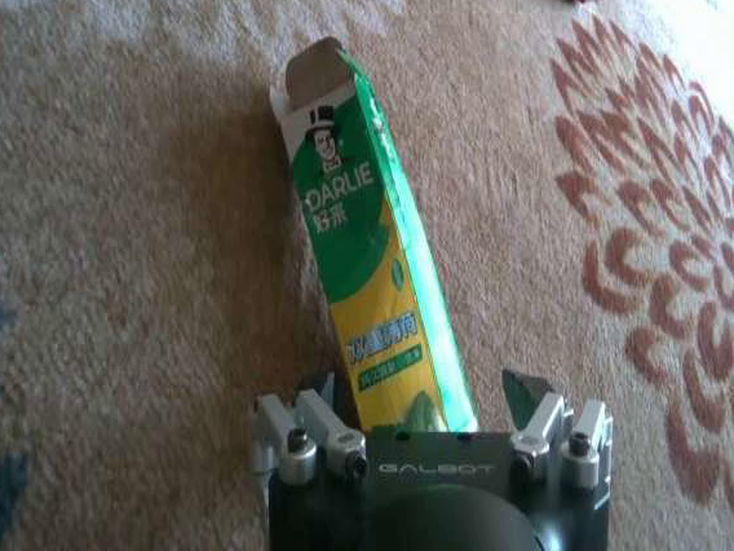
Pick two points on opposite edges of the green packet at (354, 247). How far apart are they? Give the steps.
Real size: about 5.6 cm
Edges: (316, 258), (422, 228)
Size in the image = sqrt((422 - 316)^2 + (258 - 228)^2) = 110 px
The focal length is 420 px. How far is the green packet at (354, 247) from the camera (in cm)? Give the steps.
Distance from the camera = focal length * real size / size in the image = 420 * 5.6 / 110 = 21.4 cm
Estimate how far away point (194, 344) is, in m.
0.186
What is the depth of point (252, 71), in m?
0.258
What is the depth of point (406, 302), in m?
0.206
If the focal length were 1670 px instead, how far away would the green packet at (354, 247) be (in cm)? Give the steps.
Distance from the camera = focal length * real size / size in the image = 1670 * 5.6 / 110 = 85.0 cm
